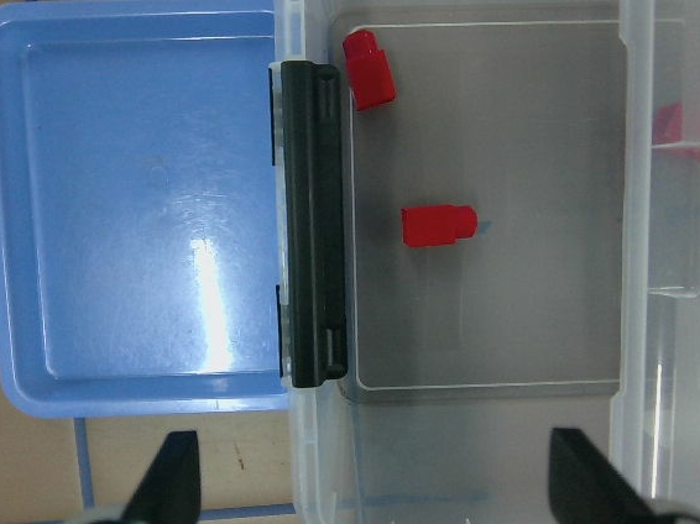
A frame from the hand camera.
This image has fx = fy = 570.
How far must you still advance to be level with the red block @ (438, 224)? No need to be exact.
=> 29 cm.
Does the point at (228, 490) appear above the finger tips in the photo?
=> No.
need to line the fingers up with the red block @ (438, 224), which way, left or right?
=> Right.
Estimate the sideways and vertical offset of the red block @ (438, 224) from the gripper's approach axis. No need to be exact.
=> Right: 7 cm, then up: 3 cm.
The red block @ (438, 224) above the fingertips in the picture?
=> Yes.
